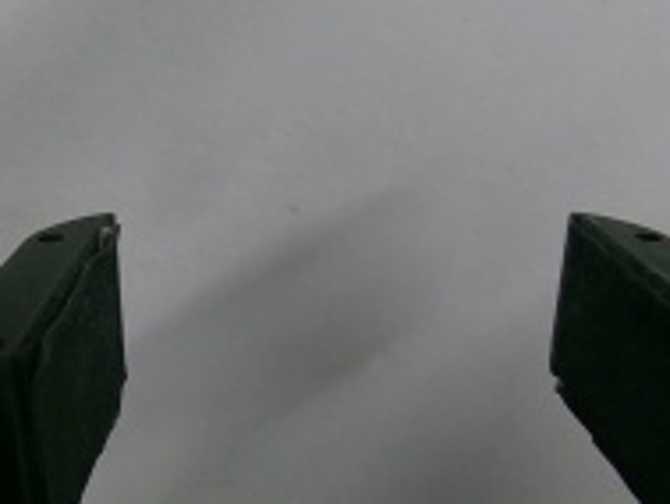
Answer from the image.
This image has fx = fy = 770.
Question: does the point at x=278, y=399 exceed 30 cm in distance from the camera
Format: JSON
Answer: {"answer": false}

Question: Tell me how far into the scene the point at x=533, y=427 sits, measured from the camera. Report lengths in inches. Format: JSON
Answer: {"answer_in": 5.6}

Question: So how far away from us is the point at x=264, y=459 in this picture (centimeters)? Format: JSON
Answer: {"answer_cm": 14.1}

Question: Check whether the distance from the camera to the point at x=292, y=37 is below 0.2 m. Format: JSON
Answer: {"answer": true}

